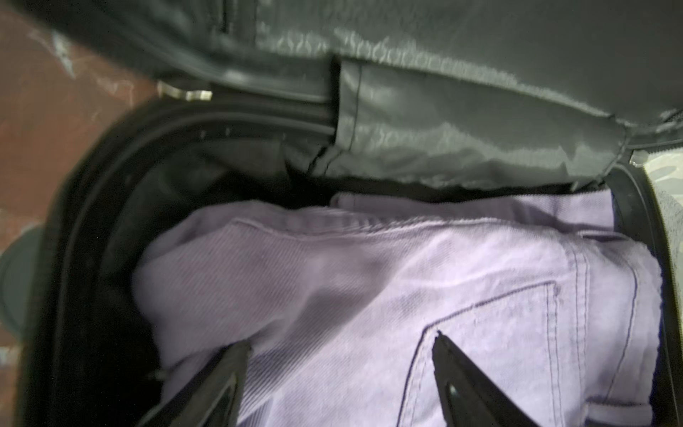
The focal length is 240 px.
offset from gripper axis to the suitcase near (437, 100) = right by 0.044 meters, then up by 0.082 meters
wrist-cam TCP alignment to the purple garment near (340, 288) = right by 0.001 meters, then up by 0.009 meters
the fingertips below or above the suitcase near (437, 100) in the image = below
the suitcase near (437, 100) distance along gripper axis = 0.054 meters
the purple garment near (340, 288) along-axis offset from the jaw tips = 0.023 meters
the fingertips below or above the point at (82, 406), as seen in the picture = above
